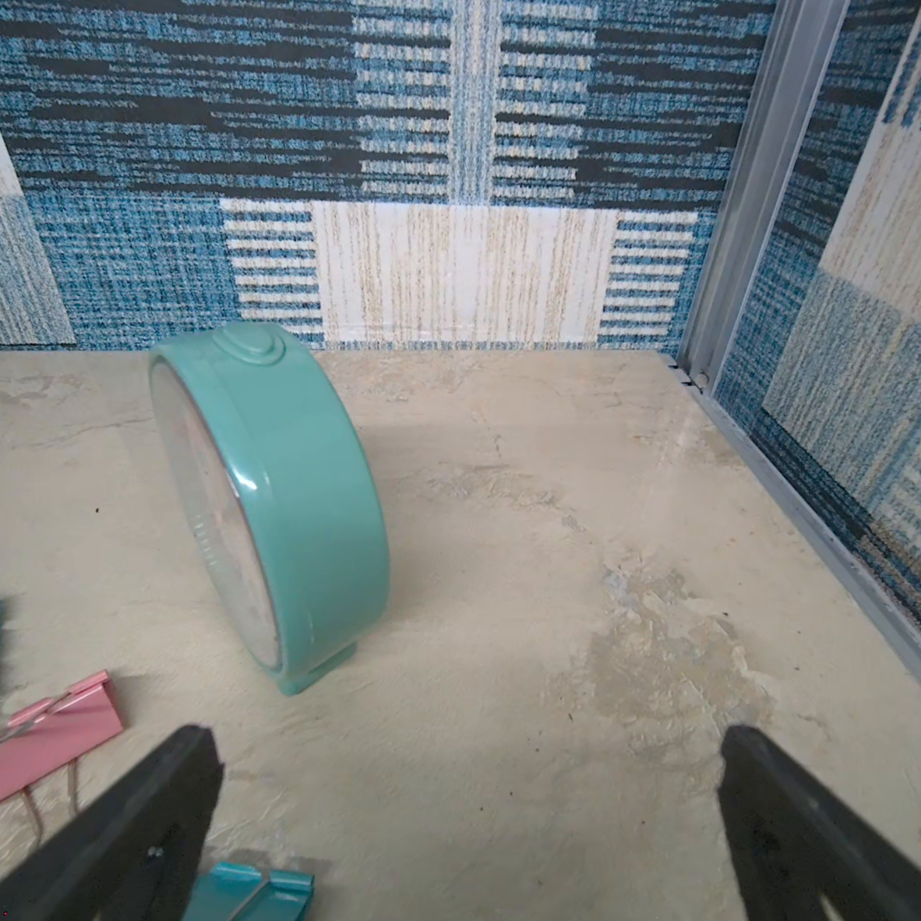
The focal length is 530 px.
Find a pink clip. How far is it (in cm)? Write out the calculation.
Location: (68, 724)
Opposite edges: (10, 718), (41, 777)
Span in pixels = √((41 - 10)² + (777 - 718)²) = 67 px
True span ≈ 2.3 cm
Depth = focal length × true span / span in pixels = 530 × 2.3 / 67 = 18.2 cm
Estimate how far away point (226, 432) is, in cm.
15.5
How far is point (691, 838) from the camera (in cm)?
18.5
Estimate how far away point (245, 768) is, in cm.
19.5
